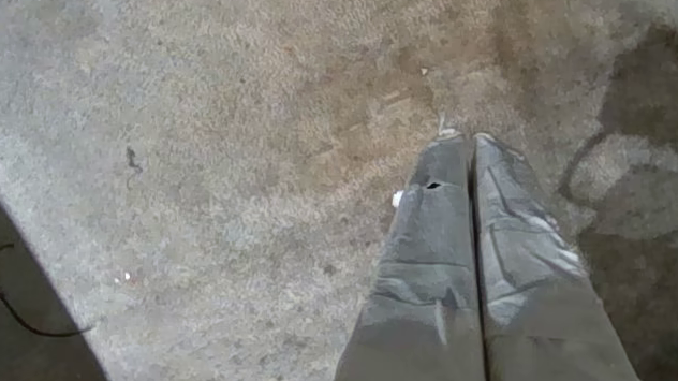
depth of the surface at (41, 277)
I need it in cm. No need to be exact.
It's about 55 centimetres away.
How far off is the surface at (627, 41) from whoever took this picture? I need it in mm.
Close to 474 millimetres.
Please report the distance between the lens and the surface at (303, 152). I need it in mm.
The depth is 511 millimetres.
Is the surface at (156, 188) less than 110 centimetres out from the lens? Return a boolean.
true
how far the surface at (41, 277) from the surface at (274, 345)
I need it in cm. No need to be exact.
Best guess: 18 centimetres.
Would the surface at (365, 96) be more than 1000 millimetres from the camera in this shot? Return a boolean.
false
